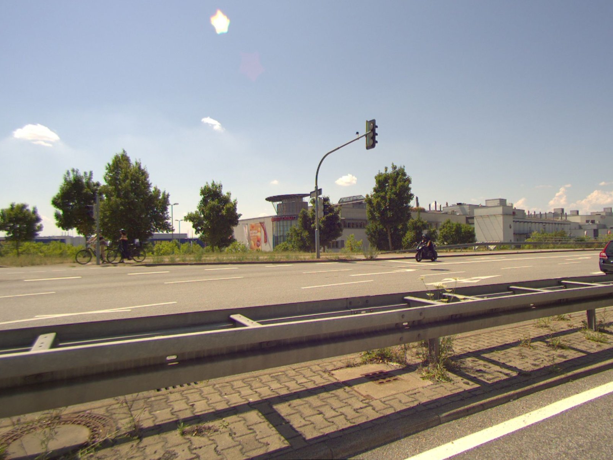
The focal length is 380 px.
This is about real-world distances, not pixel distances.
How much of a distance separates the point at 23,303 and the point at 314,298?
19.0ft

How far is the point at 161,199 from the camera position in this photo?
32.1m

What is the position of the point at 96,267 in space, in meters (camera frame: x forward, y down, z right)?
(15.25, 1.44, -8.23)

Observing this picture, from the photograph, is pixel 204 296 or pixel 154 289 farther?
pixel 154 289

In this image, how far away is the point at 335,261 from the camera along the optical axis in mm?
19248

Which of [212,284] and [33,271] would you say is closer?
[212,284]

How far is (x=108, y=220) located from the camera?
3051 centimetres

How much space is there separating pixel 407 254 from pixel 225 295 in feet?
59.6

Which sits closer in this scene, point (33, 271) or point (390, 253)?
point (33, 271)

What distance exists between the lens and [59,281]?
1106cm

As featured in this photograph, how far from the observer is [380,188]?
34.9 metres

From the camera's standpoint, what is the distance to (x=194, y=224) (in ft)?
128

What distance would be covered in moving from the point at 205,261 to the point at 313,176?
302 inches

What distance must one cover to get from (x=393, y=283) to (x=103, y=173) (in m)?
27.9

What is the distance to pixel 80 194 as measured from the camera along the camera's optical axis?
118 ft

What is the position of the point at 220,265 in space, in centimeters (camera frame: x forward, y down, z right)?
(1663, 147, -373)

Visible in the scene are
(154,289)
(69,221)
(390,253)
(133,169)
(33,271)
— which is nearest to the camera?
(154,289)

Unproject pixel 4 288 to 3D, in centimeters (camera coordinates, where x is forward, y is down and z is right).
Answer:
(962, 139, -739)

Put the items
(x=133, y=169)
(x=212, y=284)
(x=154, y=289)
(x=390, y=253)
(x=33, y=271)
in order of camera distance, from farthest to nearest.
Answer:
(x=133, y=169) > (x=390, y=253) > (x=33, y=271) > (x=212, y=284) > (x=154, y=289)

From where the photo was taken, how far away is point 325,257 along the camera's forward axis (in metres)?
21.0

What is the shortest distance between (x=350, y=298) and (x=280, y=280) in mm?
3539

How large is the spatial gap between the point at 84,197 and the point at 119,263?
74.9ft

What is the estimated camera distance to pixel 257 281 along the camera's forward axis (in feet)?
36.8
